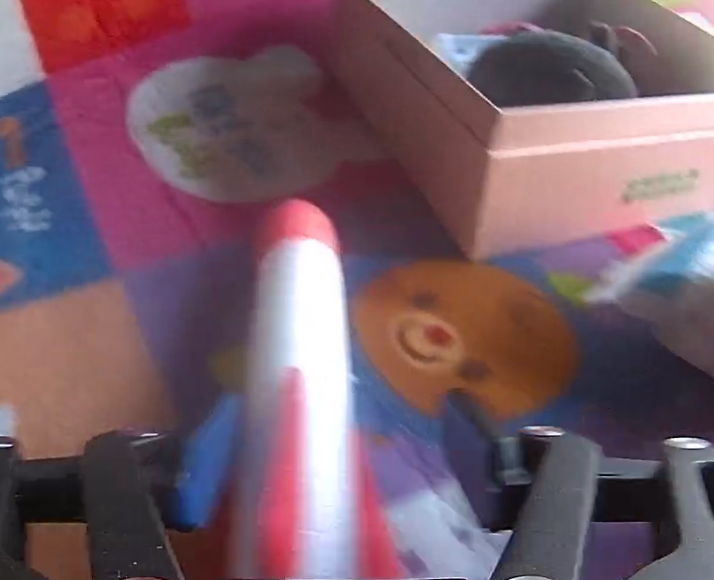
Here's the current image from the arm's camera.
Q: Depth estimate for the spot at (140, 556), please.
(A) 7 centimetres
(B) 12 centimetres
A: A
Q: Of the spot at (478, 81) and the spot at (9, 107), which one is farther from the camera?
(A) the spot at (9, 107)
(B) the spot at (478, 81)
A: A
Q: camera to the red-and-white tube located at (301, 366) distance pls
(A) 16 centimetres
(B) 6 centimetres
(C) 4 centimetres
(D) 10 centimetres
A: A
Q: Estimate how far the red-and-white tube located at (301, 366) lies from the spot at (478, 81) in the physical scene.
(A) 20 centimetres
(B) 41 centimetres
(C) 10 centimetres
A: A
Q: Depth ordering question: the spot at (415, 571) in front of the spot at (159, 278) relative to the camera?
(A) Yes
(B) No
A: A
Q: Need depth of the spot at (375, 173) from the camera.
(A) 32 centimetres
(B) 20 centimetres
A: A
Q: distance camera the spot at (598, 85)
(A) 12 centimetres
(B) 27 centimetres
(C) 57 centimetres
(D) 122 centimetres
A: B
